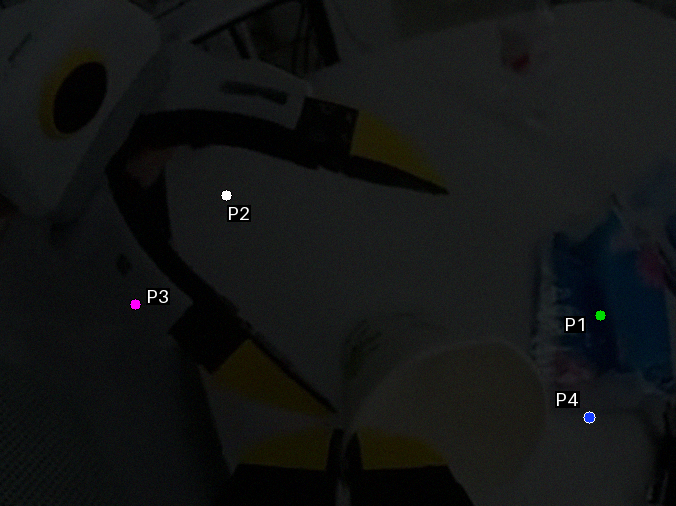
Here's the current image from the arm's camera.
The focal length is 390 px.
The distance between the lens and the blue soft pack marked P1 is twenty centimetres.
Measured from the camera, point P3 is thirteen centimetres away.
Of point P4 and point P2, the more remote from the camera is point P2.
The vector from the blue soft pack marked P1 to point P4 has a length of seven centimetres.
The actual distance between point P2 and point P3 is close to twenty-nine centimetres.
